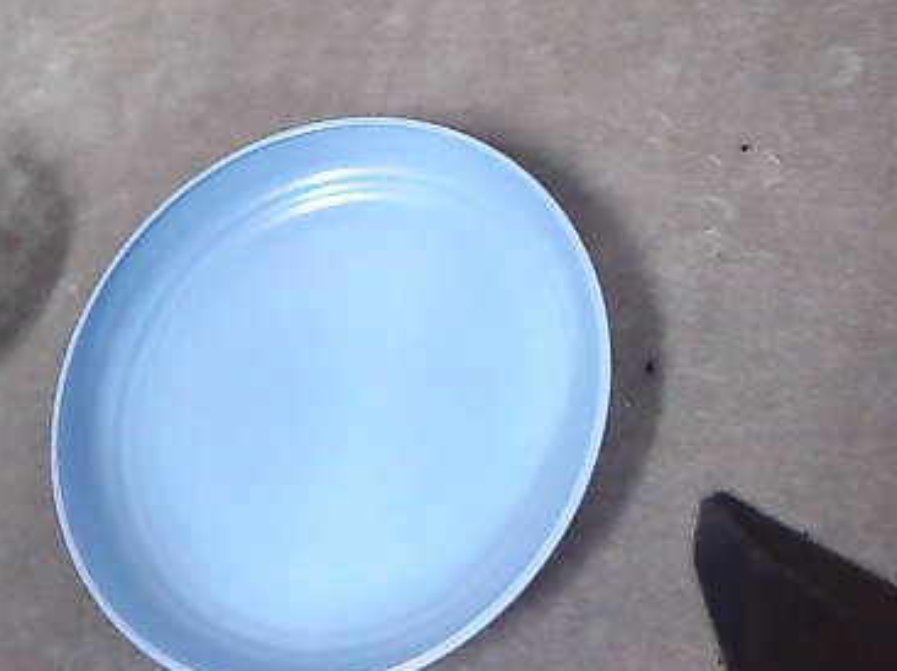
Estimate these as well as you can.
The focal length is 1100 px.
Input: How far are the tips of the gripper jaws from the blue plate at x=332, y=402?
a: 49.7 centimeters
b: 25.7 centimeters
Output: b
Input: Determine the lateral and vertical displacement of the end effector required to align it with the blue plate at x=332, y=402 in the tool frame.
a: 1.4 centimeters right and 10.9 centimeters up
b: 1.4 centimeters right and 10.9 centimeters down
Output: b
